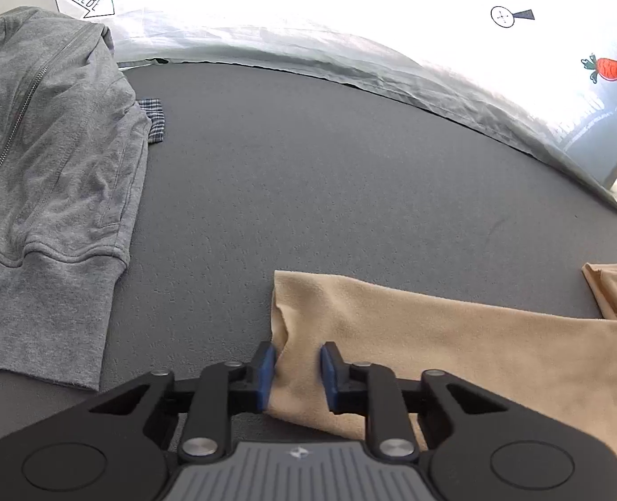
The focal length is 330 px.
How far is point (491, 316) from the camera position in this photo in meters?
0.180

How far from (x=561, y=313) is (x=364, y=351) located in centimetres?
16.9

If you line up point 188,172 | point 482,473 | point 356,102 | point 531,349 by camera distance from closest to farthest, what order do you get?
point 482,473 < point 531,349 < point 188,172 < point 356,102

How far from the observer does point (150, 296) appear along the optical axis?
0.590 ft

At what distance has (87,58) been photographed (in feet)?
0.853

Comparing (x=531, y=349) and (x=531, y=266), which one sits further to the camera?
(x=531, y=266)

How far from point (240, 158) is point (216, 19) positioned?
29.3 centimetres

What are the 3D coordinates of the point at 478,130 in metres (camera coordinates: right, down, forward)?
(0.205, -0.147, 0.346)

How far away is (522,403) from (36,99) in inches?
17.79

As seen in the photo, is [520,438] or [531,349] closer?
[520,438]

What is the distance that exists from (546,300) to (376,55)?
0.343 metres

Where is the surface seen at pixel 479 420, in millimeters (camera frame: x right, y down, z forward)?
(41, 39, 63)

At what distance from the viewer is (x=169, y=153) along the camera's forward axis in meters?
0.267

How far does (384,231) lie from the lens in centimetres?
22.7

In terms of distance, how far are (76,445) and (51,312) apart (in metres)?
0.151

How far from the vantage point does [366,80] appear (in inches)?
14.77

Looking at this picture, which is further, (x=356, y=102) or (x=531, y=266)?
(x=356, y=102)

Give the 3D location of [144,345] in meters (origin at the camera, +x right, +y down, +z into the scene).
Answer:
(-0.089, 0.051, 0.161)

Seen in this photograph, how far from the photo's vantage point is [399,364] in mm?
157

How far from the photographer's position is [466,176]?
11.13 inches

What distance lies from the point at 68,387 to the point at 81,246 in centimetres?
9.3

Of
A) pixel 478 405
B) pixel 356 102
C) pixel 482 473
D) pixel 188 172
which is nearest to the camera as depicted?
pixel 482 473

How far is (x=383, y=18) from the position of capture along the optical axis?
0.329m
